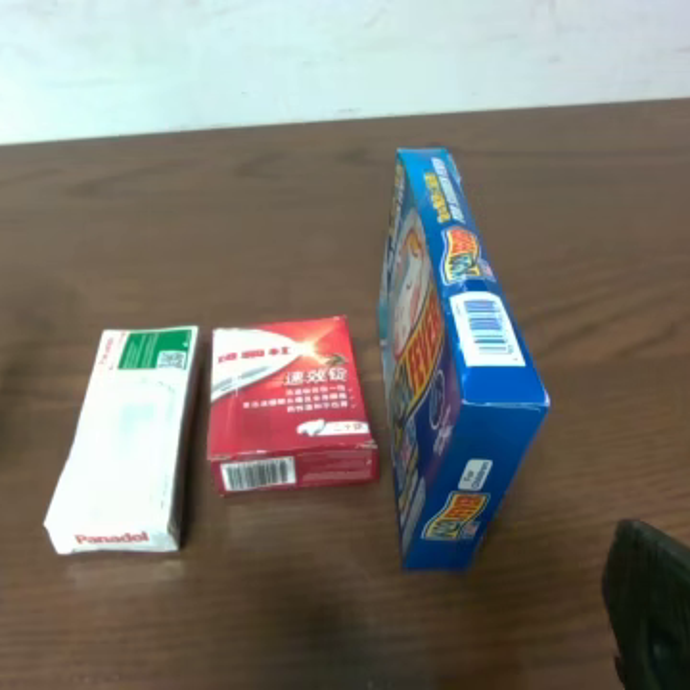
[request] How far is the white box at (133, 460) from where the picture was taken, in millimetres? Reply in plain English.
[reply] From where the picture was taken, the white box at (133, 460) is about 265 mm away.
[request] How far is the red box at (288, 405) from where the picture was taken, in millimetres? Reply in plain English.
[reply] From where the picture was taken, the red box at (288, 405) is about 273 mm away.
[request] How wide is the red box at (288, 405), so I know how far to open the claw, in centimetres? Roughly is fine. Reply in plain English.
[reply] The real-world width of the red box at (288, 405) is close to 7 cm.
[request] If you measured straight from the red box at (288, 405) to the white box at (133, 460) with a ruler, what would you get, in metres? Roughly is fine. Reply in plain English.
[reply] The distance from the red box at (288, 405) to the white box at (133, 460) is 0.07 m.
